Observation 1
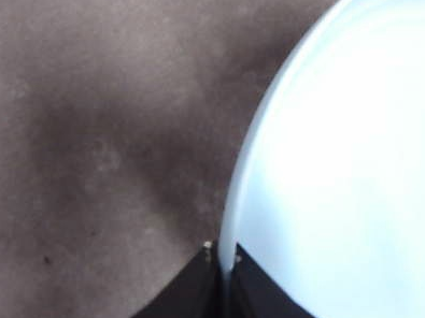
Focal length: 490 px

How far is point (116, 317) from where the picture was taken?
around 280 millimetres

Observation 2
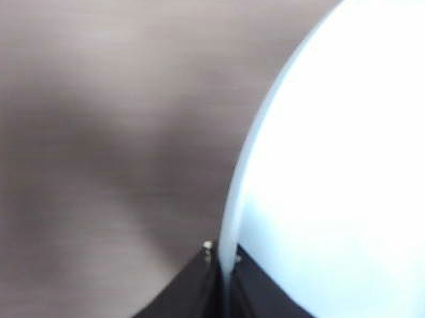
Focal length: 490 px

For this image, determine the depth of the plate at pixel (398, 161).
around 176 millimetres

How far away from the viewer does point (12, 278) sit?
around 254 millimetres

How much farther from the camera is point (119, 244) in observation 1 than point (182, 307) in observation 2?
200 millimetres

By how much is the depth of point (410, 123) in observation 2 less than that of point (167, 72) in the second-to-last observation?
156 millimetres

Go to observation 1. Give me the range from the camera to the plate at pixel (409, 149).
around 180 millimetres

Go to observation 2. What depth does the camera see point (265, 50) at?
around 329 millimetres

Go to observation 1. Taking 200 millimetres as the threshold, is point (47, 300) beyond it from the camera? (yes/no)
yes

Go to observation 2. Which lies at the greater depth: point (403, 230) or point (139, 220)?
point (139, 220)

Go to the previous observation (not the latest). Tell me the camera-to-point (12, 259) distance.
around 285 millimetres

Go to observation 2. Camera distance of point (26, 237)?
around 261 millimetres

